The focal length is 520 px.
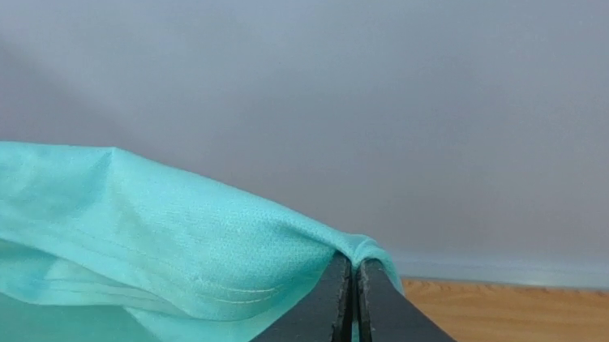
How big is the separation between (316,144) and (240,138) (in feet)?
0.306

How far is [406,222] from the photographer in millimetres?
671

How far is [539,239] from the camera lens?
0.633 metres

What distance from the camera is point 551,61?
0.448 metres

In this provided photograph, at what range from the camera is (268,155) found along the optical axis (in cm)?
64.1

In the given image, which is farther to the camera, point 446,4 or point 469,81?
point 469,81

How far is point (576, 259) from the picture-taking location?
646 millimetres

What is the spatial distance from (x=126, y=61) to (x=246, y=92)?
0.437ft

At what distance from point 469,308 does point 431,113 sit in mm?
293

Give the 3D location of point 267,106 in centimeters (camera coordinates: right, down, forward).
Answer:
(-3.9, -7.0, 58.3)

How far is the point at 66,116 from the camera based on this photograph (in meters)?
0.676

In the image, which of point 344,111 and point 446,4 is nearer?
point 446,4

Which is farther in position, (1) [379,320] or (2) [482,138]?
(2) [482,138]

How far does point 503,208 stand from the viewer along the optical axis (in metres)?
0.608

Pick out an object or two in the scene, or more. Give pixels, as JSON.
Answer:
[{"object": "cloth", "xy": [92, 228]}]

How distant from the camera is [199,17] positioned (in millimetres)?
517

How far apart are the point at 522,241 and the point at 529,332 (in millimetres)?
115

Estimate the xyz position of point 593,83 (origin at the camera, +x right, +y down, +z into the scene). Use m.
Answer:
(0.262, -0.080, 0.451)
